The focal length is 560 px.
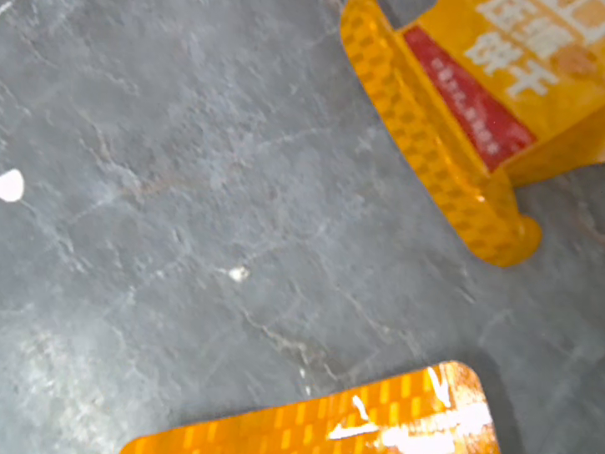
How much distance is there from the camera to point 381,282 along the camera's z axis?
0.11 m

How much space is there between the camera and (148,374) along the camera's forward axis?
0.372 feet

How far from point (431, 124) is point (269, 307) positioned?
0.05 m

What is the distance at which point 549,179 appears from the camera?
114mm

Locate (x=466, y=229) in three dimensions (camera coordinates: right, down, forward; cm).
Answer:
(3.2, 0.1, 10.8)

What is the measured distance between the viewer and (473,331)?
108 mm

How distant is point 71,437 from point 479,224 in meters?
0.09

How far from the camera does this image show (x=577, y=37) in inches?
3.97

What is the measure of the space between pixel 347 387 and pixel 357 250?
0.084 ft

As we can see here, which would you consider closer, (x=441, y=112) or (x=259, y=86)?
(x=441, y=112)

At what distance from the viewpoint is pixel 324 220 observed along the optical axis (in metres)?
0.12

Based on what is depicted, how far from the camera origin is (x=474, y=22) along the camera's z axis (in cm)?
10.3

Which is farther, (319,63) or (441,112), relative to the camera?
(319,63)

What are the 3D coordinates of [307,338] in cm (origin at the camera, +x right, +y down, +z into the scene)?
(0.1, 2.1, 11.1)

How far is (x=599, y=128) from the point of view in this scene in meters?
0.10

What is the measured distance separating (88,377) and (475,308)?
7.9 cm

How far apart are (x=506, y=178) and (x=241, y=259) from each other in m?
0.05

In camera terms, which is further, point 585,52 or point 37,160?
point 37,160

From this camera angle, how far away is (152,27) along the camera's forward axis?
0.13 meters

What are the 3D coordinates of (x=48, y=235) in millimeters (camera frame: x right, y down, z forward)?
(-54, 2, 122)

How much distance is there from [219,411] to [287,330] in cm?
2.0
